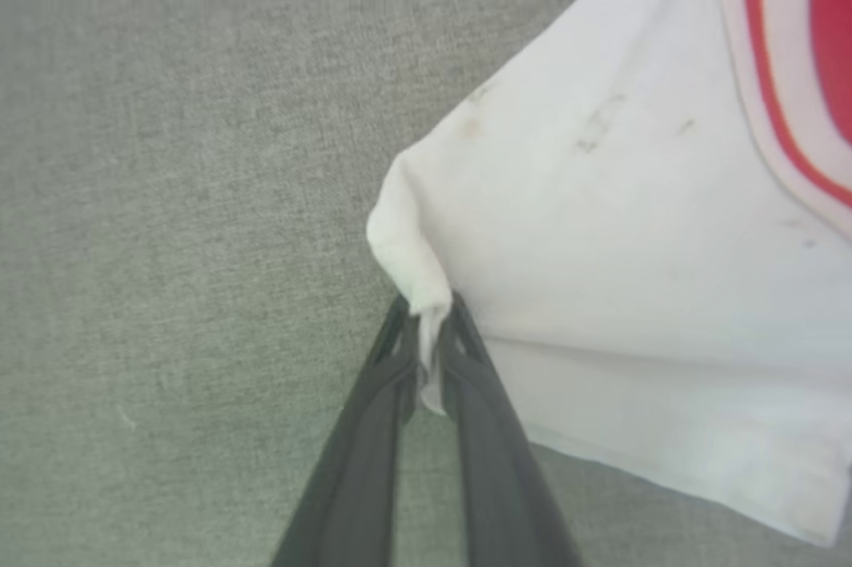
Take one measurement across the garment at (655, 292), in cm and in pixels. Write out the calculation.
True span ≈ 14.5 cm
Opposite edges: (509, 61), (813, 542)
Span in pixels = √((813 - 509)² + (542 - 61)²) = 569 px
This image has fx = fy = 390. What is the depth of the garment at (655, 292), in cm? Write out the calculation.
Depth = focal length × true span / span in pixels = 390 × 14.5 / 569 = 9.9 cm
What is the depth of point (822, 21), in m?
0.090
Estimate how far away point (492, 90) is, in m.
0.096
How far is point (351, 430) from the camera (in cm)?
6.3
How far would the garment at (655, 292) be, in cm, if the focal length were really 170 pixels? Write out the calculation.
Depth = focal length × true span / span in pixels = 170 × 14.5 / 569 = 4.3 cm
